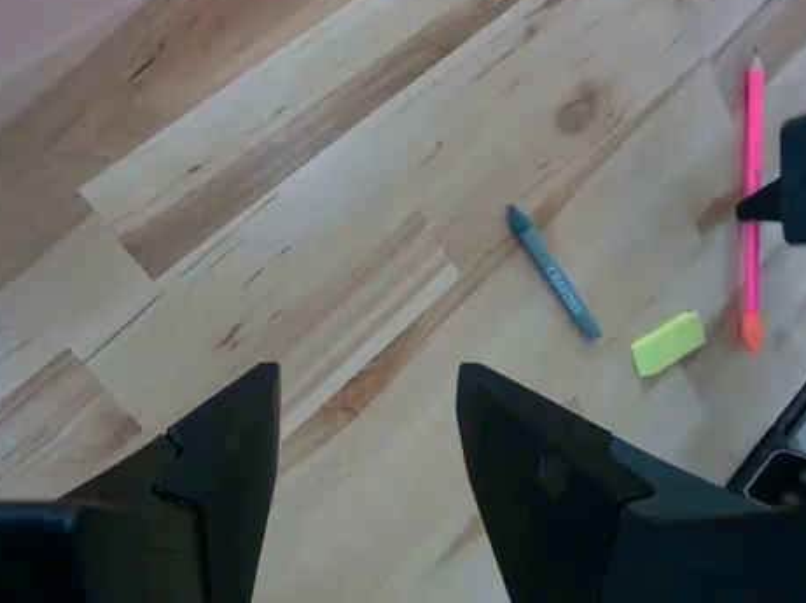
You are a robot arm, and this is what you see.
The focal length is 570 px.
distance gripper fingertips→the short grey crayon located at 555,275? Roughly is fine.
0.21 m

